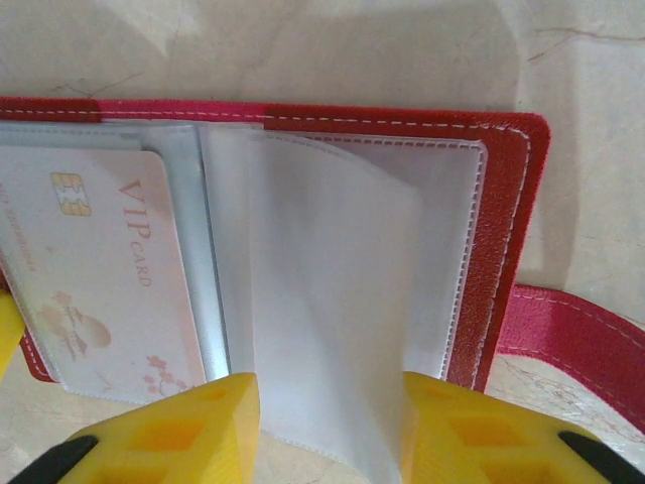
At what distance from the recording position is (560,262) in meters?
0.093

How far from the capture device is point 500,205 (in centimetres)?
8.5

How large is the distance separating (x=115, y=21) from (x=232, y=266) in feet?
0.206

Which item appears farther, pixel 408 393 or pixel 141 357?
pixel 141 357

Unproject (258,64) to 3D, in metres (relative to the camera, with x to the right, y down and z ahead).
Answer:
(-0.013, -0.040, 0.087)

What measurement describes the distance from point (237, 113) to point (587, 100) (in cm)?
7.2

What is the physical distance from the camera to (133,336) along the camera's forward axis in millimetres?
120

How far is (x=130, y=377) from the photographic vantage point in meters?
0.130

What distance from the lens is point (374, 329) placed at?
0.096 meters

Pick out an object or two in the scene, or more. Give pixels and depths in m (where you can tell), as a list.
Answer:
- pale pink credit card (96, 272): 0.110 m
- bowed clear sleeve page (333, 303)

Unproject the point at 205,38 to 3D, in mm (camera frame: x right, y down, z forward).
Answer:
(-25, -45, 87)

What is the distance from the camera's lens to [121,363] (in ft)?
0.418

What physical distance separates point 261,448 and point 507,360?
0.312ft

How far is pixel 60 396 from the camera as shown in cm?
16.0

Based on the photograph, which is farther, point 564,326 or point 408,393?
point 564,326

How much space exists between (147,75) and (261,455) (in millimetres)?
135

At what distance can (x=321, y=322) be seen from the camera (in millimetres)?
101

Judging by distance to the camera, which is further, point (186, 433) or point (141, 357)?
point (141, 357)
